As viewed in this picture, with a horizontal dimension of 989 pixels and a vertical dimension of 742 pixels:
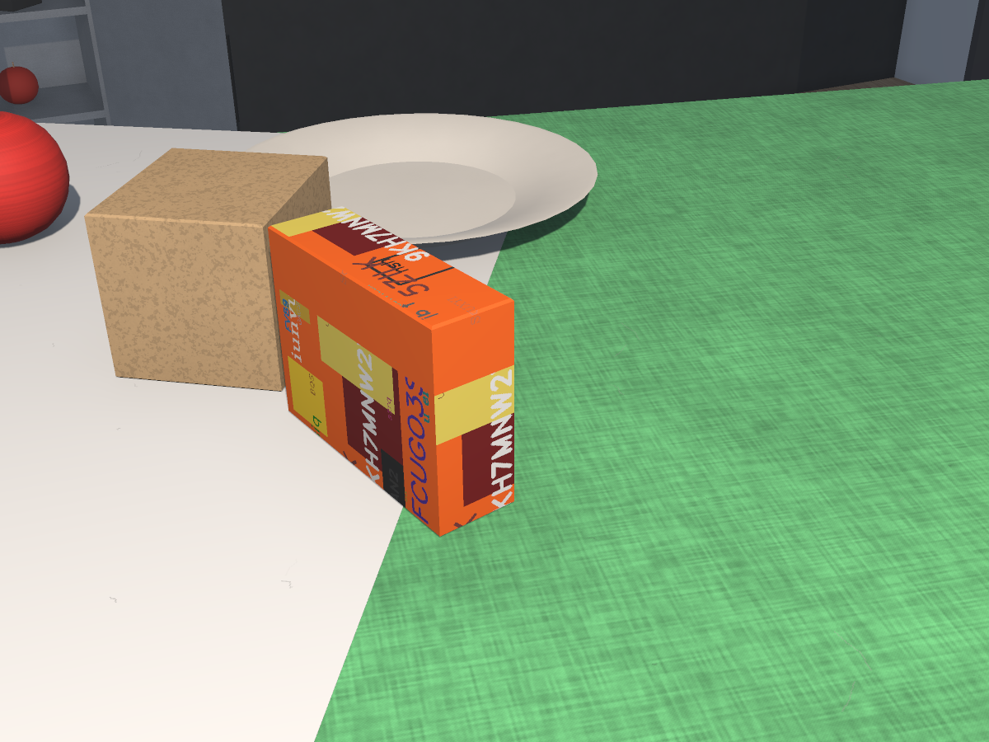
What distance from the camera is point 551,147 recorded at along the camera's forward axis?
0.606m

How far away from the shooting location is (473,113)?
3160mm

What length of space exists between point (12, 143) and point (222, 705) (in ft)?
1.065

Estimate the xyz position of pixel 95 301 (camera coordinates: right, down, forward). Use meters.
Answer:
(-0.169, -0.030, 0.486)

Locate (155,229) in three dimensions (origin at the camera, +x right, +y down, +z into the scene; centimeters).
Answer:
(-11.7, -4.9, 39.5)

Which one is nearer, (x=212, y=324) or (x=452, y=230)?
(x=212, y=324)

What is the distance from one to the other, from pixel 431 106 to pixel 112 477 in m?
2.824

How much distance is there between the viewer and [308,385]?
386 millimetres

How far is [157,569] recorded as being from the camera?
332 millimetres

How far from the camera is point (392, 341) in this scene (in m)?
0.328

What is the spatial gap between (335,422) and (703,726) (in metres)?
0.159

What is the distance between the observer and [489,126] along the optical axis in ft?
2.089

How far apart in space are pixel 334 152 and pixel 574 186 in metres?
0.143

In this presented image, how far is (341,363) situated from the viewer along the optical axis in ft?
1.180

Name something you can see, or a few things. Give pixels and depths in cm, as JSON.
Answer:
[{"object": "box", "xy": [200, 264], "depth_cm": 39.8}]

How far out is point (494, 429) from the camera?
1.115 feet

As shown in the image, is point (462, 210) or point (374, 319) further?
point (462, 210)

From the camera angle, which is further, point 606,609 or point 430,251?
point 430,251
